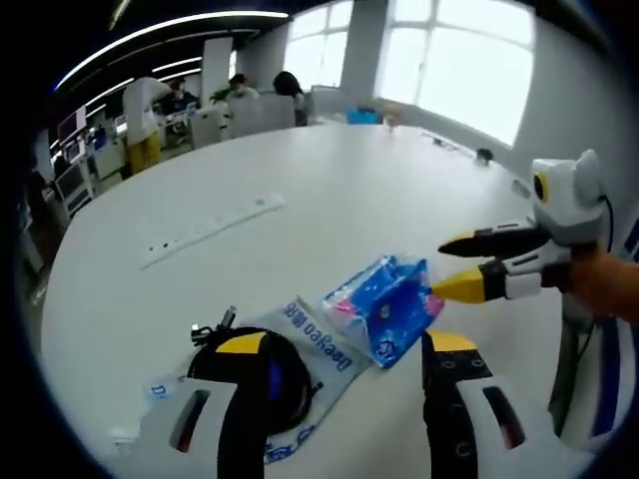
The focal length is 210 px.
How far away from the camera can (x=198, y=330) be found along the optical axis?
0.17 metres

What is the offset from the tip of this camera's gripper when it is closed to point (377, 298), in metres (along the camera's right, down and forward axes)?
(0.041, 0.004, 0.087)

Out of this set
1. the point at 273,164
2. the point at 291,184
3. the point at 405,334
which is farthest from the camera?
the point at 273,164

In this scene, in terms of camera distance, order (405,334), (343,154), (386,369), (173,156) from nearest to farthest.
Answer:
(386,369) → (405,334) → (343,154) → (173,156)

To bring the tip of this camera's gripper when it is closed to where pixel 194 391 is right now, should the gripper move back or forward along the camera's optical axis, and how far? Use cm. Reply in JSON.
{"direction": "back", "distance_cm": 7.6}

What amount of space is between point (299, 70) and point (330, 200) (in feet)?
12.78

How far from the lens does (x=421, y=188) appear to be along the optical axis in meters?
0.52

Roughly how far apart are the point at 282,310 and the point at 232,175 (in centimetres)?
41.4

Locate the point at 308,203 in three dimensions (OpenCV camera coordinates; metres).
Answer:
(-0.062, -0.083, 0.398)

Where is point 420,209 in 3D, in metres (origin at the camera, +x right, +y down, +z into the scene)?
(0.175, -0.081, 0.434)

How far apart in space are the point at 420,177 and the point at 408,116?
201.9 cm

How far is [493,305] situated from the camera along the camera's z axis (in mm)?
258

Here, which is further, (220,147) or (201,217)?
(220,147)

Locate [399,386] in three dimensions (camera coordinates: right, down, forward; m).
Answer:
(0.060, 0.142, 0.175)

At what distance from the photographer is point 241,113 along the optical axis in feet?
3.63

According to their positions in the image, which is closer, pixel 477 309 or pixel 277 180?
pixel 477 309

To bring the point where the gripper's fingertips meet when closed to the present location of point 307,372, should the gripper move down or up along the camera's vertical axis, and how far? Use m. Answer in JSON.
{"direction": "down", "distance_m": 0.067}

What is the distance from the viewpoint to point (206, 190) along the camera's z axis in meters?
0.41

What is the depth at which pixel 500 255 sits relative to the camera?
18.6cm

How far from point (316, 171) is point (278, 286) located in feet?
1.17

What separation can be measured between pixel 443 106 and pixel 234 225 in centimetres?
237.7

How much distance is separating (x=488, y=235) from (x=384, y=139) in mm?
866

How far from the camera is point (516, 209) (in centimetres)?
57.2

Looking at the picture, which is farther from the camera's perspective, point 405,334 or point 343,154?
point 343,154

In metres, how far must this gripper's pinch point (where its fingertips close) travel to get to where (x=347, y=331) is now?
0.08

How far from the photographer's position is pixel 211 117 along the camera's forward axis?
1.94m

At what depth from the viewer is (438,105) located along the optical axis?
1.74m
